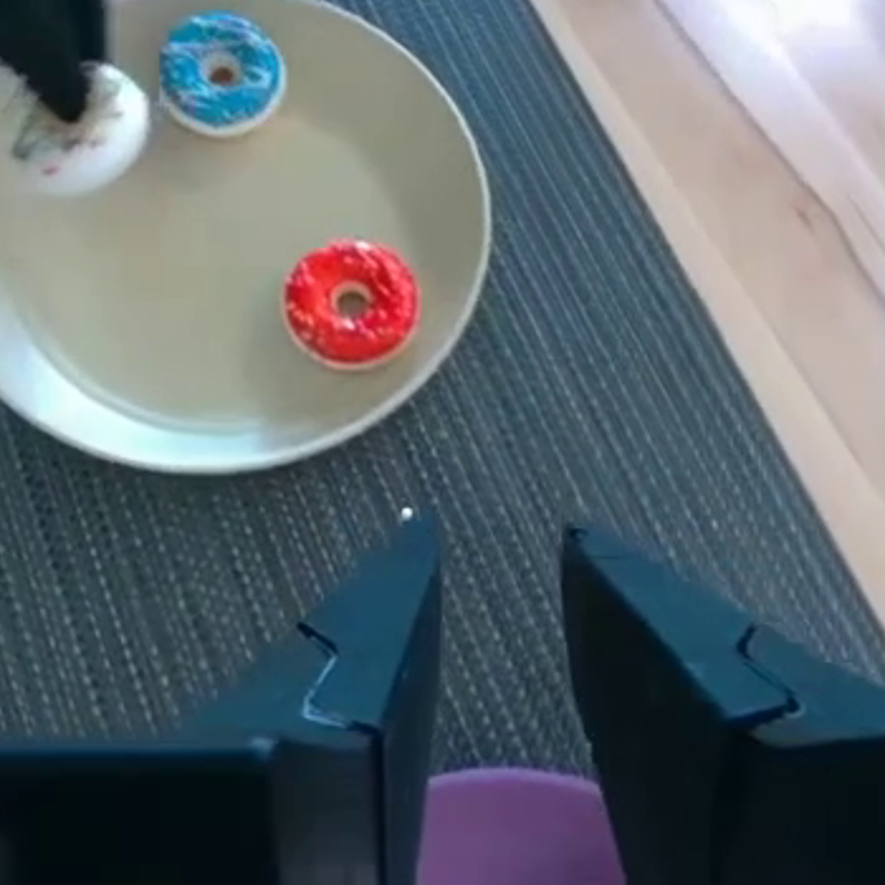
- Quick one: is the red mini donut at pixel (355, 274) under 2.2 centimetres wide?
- no
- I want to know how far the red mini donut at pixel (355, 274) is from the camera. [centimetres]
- 29.7 centimetres
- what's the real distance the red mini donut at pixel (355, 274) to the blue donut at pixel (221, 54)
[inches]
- 4.2 inches
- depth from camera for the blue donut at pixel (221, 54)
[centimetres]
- 31.9 centimetres
